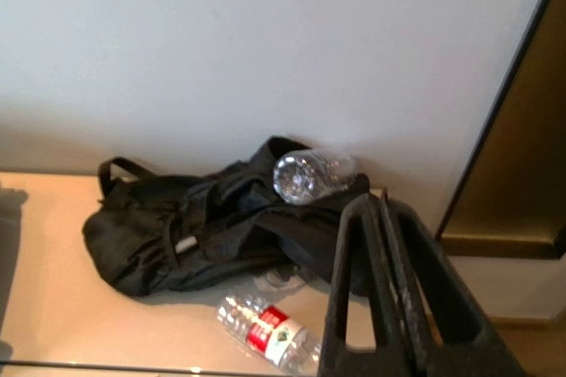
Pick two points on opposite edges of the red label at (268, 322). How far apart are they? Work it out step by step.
True size ≈ 6.5 cm
Edge pixels: (252, 347), (278, 309)
Size in the image = √((278 − 252)² + (347 − 309)²) = 46 px
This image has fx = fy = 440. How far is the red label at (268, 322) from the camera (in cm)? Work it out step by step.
Depth = focal length × true size / size in the image = 440 × 6.5 / 46 = 62.2 cm
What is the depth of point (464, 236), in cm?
112.1
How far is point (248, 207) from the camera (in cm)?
70.6
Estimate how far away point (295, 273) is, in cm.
72.4
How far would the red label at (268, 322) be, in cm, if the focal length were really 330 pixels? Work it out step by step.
Depth = focal length × true size / size in the image = 330 × 6.5 / 46 = 46.6 cm
